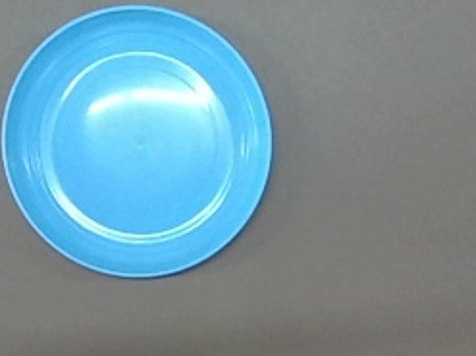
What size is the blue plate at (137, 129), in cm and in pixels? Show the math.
True size: about 19.6 cm
Edge pixels: (136, 6), (136, 276)
Apparent size = 276 - 6 = 270 px
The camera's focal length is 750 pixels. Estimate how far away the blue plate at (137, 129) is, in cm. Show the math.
Distance = focal length * true size / apparent size = 750 * 19.6 / 270 = 54.4 cm
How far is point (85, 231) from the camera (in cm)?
56.5
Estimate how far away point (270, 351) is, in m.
0.589
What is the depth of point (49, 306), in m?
0.584
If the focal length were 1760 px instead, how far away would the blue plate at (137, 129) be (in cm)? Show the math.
Distance = focal length * true size / apparent size = 1760 * 19.6 / 270 = 127.8 cm
